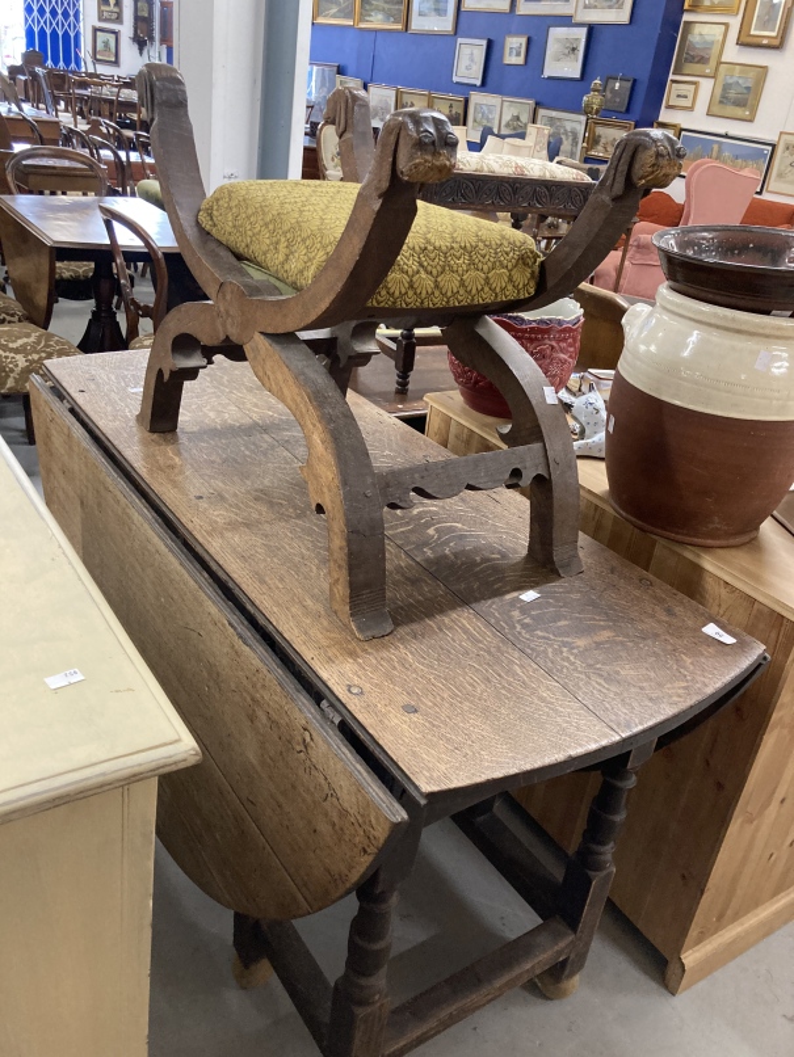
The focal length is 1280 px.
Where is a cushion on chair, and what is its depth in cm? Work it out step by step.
Location: (414, 277)
Edge pixels: (201, 209), (537, 277)
Apparent size = sqrt((537 - 201)**2 + (277 - 209)**2) = 343 px
Actual size ~ 55.3 cm
Distance from the camera = focal length * actual size / apparent size = 1280 * 55.3 / 343 = 206.4 cm
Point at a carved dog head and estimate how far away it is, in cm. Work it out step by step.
Location: (643, 161)
Edge pixels: (599, 185), (679, 143)
Apparent size = sqrt((679 - 599)**2 + (185 - 143)**2) = 90 px
Actual size ~ 13.4 cm
Distance from the camera = focal length * actual size / apparent size = 1280 * 13.4 / 90 = 190.6 cm
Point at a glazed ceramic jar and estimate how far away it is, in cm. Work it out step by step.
Location: (701, 421)
Edge pixels: (696, 542), (706, 306)
Apparent size = sqrt((706 - 696)**2 + (542 - 306)**2) = 236 px
Actual size ~ 40.5 cm
Distance from the camera = focal length * actual size / apparent size = 1280 * 40.5 / 236 = 219.7 cm
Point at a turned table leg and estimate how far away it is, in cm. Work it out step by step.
Location: (593, 868)
Edge pixels: (554, 997), (643, 745)
Apparent size = sqrt((643 - 554)**2 + (997 - 745)**2) = 267 px
Actual size ~ 48.5 cm
Distance from the camera = focal length * actual size / apparent size = 1280 * 48.5 / 267 = 232.5 cm
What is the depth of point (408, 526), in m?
2.339
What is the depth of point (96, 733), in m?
1.628
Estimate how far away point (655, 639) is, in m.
2.091
